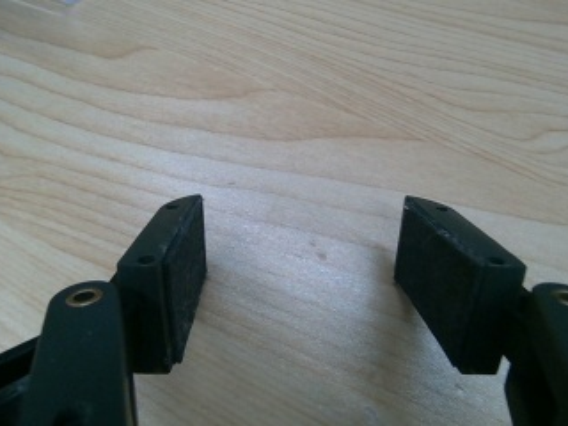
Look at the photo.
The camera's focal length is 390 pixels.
**Question:** The spot at pixel column 499, row 68 closer than 33cm to the lens? Answer yes or no.
**Answer:** Yes

**Question:** The spot at pixel column 125, row 290 closer than 3.2cm to the lens? Answer yes or no.
**Answer:** No

**Question:** The spot at pixel column 155, row 309 closer than 3.5cm to the lens? Answer yes or no.
**Answer:** No

**Question:** The spot at pixel column 503, row 55 closer than 10cm to the lens? Answer yes or no.
**Answer:** No

